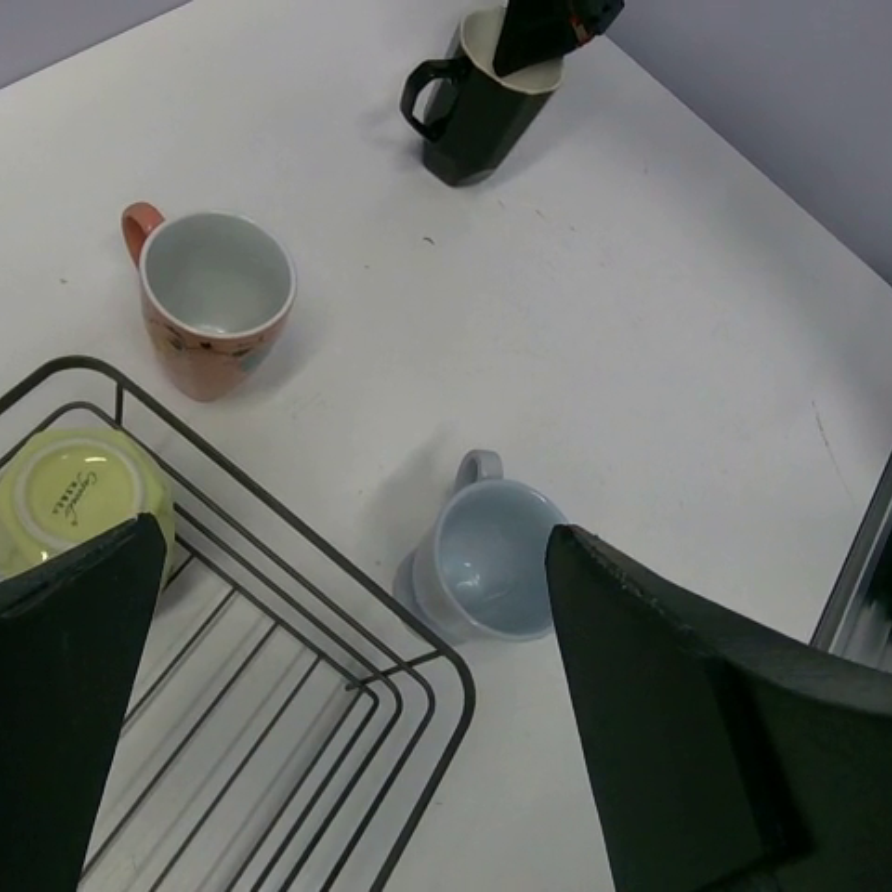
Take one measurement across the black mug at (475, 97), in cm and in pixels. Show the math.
Actual size ≈ 8.6 cm
Edge pixels: (432, 60), (519, 135)
Size in the image = √((519 − 432)² + (135 − 60)²) = 115 px
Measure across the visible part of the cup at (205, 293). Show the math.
Actual size ≈ 8.3 cm
Edge pixels: (143, 309), (295, 272)
Size in the image = √((295 − 143)² + (309 − 272)²) = 156 px
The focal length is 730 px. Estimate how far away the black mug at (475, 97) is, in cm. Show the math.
Depth = focal length × actual size / size in the image = 730 × 8.6 / 115 = 54.6 cm
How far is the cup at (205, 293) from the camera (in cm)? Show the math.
Depth = focal length × actual size / size in the image = 730 × 8.3 / 156 = 38.8 cm
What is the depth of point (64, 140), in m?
0.504
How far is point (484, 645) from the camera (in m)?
0.458
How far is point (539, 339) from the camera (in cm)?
56.6
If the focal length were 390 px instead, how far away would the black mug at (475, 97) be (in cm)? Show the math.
Depth = focal length × actual size / size in the image = 390 × 8.6 / 115 = 29.2 cm
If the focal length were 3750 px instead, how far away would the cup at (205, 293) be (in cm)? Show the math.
Depth = focal length × actual size / size in the image = 3750 × 8.3 / 156 = 199.5 cm
